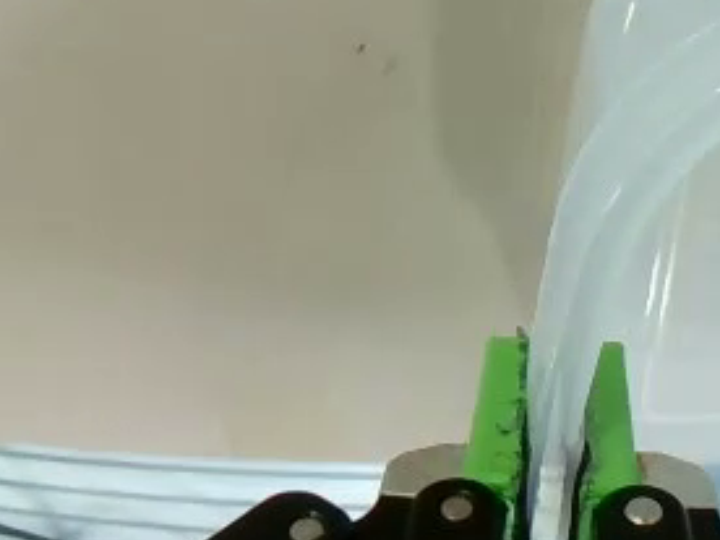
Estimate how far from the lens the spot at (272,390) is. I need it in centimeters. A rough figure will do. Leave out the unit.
31
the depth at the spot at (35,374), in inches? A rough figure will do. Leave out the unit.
13
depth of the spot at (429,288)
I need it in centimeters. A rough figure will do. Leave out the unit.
28
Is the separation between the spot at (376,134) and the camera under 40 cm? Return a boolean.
True
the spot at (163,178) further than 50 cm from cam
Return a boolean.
False
